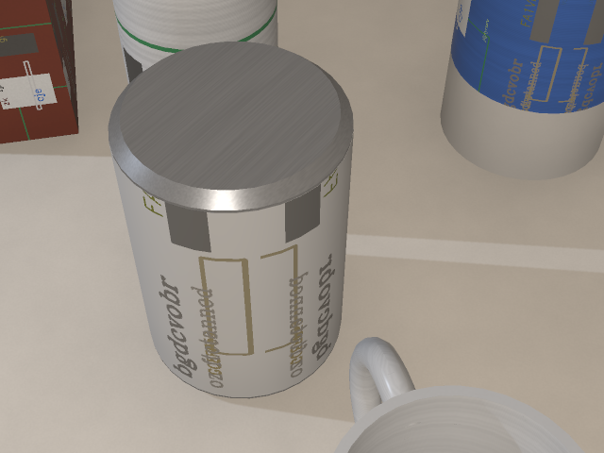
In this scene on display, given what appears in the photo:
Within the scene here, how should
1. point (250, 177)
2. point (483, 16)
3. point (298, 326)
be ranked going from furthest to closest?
point (483, 16)
point (298, 326)
point (250, 177)

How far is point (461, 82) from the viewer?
38.9cm

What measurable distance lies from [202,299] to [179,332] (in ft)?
0.09

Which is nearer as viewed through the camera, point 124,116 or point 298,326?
point 124,116

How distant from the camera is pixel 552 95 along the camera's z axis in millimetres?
364

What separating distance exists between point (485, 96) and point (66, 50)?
0.637ft

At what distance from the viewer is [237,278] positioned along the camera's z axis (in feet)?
0.89

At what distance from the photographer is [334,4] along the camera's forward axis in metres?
0.49

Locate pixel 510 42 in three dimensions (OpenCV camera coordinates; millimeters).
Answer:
(82, -72, 353)

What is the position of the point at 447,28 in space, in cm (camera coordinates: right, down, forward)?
(7.7, -10.5, 47.4)

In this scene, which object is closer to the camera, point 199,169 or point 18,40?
point 199,169

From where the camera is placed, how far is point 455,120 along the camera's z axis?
1.328 ft

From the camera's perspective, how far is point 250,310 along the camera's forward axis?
283 millimetres

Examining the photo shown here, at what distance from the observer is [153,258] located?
10.93 inches

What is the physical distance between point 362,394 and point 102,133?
20.2cm

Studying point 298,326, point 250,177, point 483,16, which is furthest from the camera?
point 483,16

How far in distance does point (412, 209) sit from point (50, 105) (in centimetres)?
16.9

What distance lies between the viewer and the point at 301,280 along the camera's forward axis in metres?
0.28

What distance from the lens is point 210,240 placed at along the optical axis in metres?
0.26

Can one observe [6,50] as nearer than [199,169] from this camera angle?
No

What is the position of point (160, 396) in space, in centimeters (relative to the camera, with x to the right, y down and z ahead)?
(-5.2, 6.3, 32.9)

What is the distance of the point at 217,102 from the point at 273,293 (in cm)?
6.2
